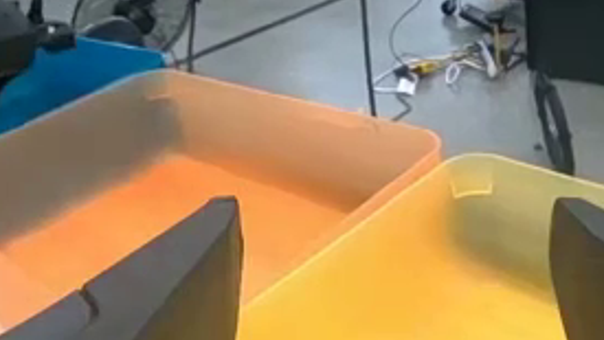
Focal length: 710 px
Comparing how far the spot at (341, 194) and the spot at (222, 66) are from the camera, the farther is the spot at (222, 66).
The additional distance from the camera to the spot at (550, 338), beyond the spot at (572, 248), is 21.8 cm.
The depth of the spot at (196, 242) is 8.8 cm.
Looking at the spot at (501, 257) and the spot at (14, 246), the one further back is the spot at (14, 246).
Measured point to point, the spot at (501, 257) and the spot at (572, 248) are 26.3 cm apart.
